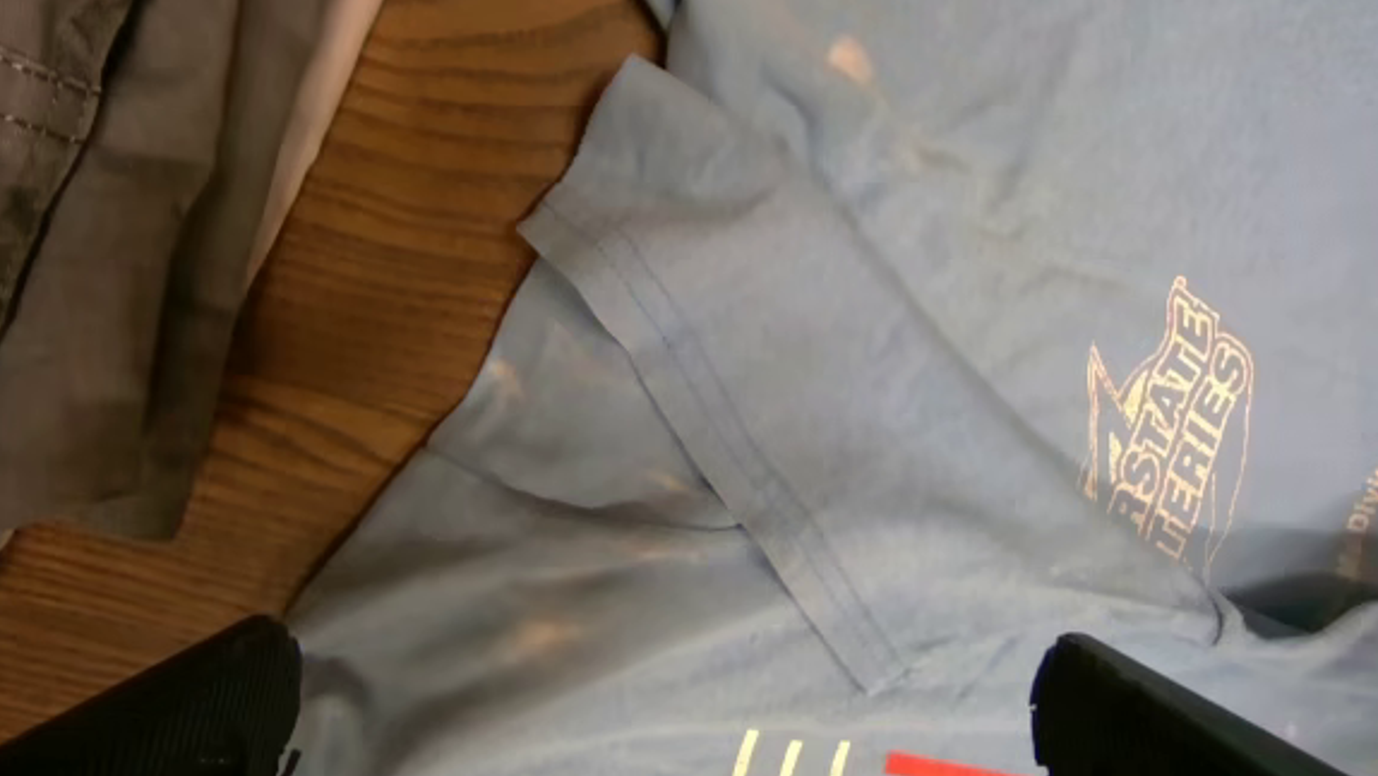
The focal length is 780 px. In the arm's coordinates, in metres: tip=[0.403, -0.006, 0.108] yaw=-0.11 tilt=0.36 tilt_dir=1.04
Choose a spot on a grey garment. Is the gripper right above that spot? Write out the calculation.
Grey garment: at (80, 428)
Where the gripper would land: (604, 457)
Error right in the image ~ -0.093 m
Error up in the image ~ 0.021 m
Image right, in the arm's axes = (cos(yaw), sin(yaw)) = (cos(-0.11), sin(-0.11)) = (0.994, -0.110)
Image up, in the arm's axes = (-sin(yaw), cos(yaw)) = (0.110, 0.994)
Move = error right * image right + error up * image up = -0.093 * (0.994, -0.110) + 0.021 * (0.110, 0.994) = (-0.090, 0.031) m
Target = tip + move = (0.403, -0.006) + (-0.090, 0.031) = (0.313, 0.025) m
Distance to move = sqrt((-0.090)**2 + 0.031**2) = 0.095 m
Lined up (within 0.02 m)? 0.095 >= 0.02, so no
